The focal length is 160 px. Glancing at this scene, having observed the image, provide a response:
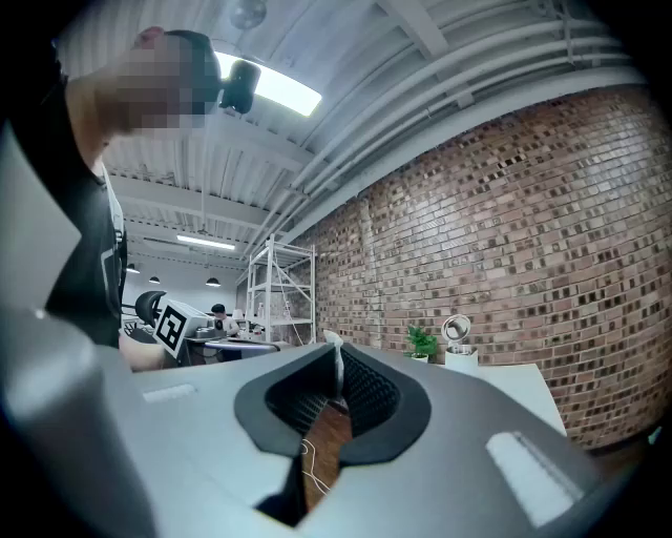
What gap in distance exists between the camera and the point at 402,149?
1.274 meters

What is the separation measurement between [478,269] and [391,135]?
1247mm

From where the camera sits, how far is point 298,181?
68.37 inches

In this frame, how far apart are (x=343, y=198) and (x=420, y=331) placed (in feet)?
5.466

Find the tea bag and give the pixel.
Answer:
(333, 338)

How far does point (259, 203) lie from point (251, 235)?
5.283 feet

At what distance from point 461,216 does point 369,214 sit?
0.846 meters

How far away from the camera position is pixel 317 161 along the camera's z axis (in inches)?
57.15

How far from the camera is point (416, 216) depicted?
1129 millimetres

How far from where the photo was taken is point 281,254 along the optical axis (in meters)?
2.078

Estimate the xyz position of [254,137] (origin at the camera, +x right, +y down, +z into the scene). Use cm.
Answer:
(-89.5, -140.5, 131.7)

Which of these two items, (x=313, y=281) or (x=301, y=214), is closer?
(x=313, y=281)

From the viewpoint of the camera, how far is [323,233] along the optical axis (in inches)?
82.92

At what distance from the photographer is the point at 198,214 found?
233.0 cm

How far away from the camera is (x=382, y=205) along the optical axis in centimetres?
139.7

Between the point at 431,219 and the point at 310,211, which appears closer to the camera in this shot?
the point at 431,219

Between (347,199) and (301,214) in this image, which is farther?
(301,214)

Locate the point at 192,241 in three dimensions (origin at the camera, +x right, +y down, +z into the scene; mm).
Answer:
(-3142, -562, 2722)
